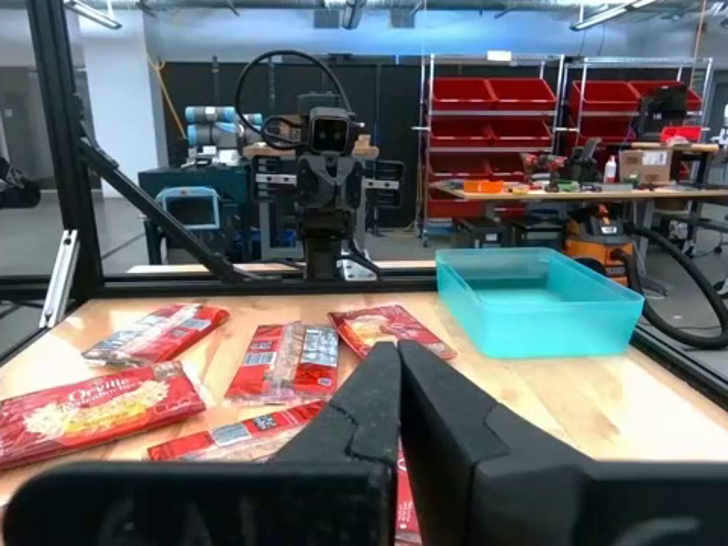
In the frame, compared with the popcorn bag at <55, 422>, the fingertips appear higher.
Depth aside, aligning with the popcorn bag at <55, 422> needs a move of 10 inches to the left and 8 inches down.
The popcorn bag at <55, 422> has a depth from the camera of 16 inches.
